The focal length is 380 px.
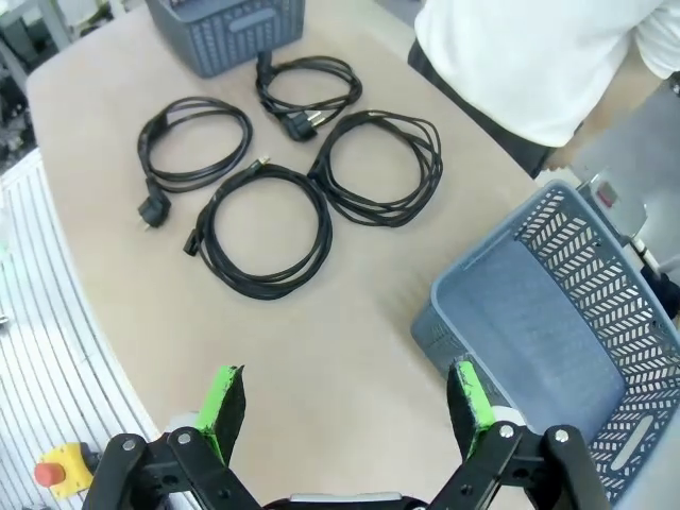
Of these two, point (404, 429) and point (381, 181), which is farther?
point (381, 181)

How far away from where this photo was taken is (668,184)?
1465mm

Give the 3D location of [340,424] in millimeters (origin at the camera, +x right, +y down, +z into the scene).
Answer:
(0, 172, 387)

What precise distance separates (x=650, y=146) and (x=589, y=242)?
1867 millimetres

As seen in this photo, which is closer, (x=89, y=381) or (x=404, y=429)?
(x=404, y=429)

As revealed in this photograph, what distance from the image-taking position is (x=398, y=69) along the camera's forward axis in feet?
1.91

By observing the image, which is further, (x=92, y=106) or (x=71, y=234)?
(x=92, y=106)

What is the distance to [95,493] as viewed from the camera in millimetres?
65

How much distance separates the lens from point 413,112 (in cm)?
54.9

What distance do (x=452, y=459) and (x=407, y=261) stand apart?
0.24m

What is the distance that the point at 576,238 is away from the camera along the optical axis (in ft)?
1.28

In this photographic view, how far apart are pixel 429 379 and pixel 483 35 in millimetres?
475

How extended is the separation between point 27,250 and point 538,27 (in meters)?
0.94

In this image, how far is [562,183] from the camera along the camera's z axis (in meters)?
0.37

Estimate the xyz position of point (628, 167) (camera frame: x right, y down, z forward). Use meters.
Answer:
(1.447, -0.486, 1.504)

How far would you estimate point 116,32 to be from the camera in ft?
1.98

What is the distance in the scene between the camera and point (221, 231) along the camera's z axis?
0.46 metres
